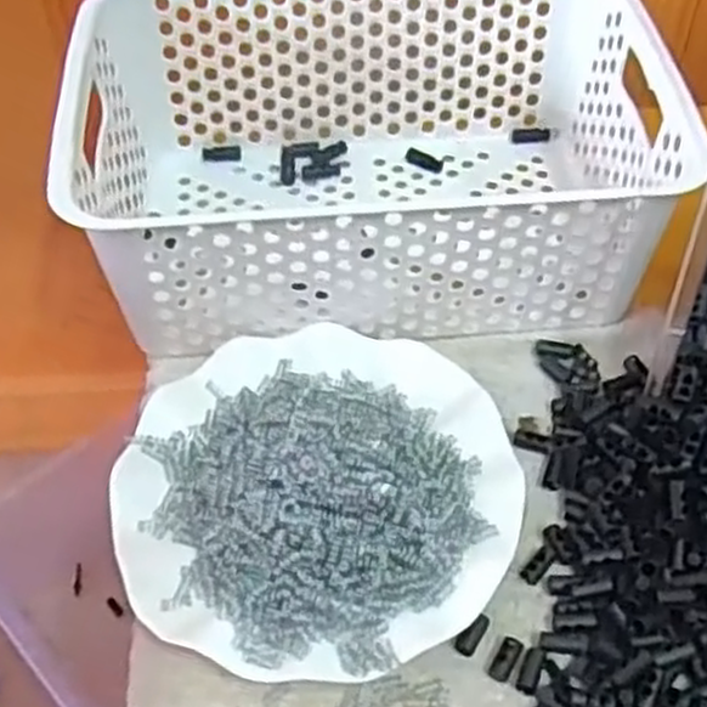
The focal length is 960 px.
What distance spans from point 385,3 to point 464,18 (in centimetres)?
4.8

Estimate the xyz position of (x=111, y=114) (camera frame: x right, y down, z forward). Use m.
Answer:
(-0.137, -0.135, 0.546)

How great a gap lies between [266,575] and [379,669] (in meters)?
0.06

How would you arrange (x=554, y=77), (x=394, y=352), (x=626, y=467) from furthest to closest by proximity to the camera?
(x=554, y=77), (x=394, y=352), (x=626, y=467)

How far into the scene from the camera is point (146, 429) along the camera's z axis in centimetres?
47.0

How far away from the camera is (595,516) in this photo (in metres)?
0.44

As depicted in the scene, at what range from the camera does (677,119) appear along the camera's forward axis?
475 millimetres

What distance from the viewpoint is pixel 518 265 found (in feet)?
1.55

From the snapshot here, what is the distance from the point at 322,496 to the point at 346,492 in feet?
0.04

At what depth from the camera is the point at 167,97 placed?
1.950 ft

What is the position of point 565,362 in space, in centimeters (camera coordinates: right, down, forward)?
(11.2, 0.5, 50.5)

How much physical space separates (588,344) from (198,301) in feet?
0.68

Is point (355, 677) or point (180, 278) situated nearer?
point (355, 677)

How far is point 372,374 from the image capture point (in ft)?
1.61

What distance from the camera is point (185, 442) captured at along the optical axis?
0.47 meters

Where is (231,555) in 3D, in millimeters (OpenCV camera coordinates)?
(-53, 88, 416)

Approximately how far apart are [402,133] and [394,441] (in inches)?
10.17

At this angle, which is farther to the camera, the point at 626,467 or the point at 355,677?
the point at 626,467

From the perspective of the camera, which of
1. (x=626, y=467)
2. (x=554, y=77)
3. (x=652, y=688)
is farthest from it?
(x=554, y=77)

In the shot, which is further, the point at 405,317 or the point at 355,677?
the point at 405,317

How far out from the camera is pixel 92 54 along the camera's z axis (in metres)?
0.52

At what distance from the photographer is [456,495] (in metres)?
0.44

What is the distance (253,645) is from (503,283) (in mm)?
215
